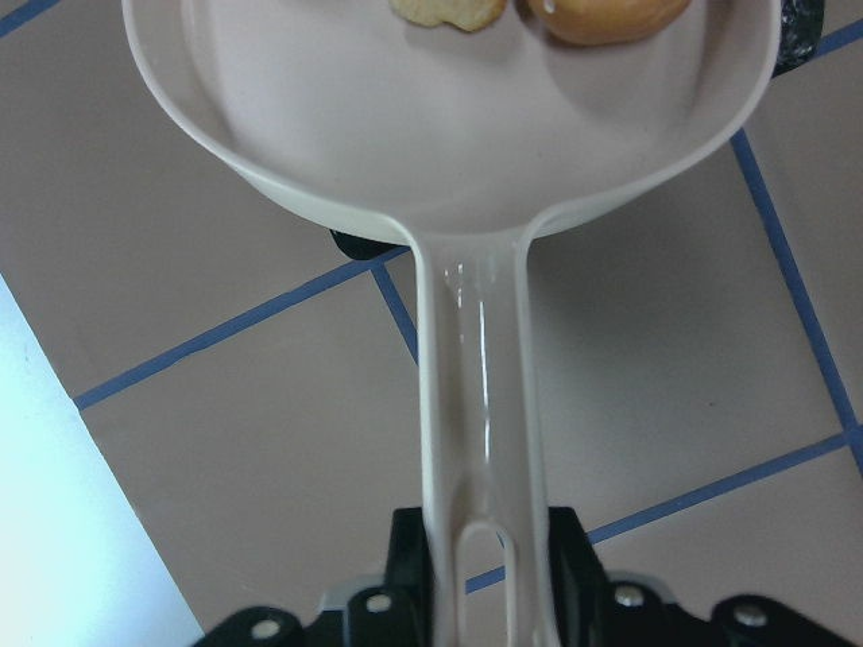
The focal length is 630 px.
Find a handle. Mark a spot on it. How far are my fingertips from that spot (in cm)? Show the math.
Where the fingertips would meet: pixel (483, 550), depth ≈ 16.0 cm
Handle: pixel (483, 481), depth ≈ 14.8 cm
Ahead = object depth - fingertip depth = 14.8 - 16.0 = -1.2 cm
Right of the fingertips ≈ -0.1 cm
Down from the fingertips ≈ -2.0 cm
Distance = sqrt(ahead^2 + right^2 + down^2) = sqrt((-1.2)^2 + (-0.1)^2 + (-2.0)^2) = 2.3 cm
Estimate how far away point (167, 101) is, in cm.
18.6
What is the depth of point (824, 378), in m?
0.40
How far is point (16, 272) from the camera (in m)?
0.42
